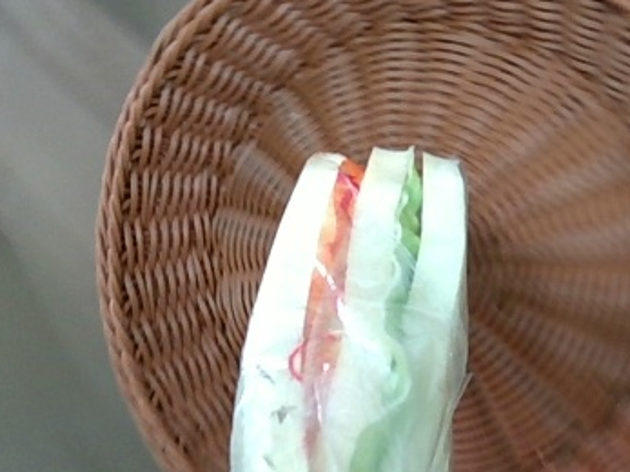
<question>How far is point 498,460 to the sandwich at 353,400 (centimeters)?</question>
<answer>Around 20.5 centimeters.</answer>
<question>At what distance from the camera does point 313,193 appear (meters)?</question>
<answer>Around 0.167 meters.</answer>
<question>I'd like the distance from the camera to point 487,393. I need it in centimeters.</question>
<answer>Around 31.1 centimeters.</answer>
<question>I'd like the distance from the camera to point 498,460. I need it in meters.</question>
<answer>Around 0.309 meters.</answer>
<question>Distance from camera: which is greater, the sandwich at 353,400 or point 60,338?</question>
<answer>Point 60,338.</answer>
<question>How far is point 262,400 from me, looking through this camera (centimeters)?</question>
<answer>Around 13.6 centimeters.</answer>
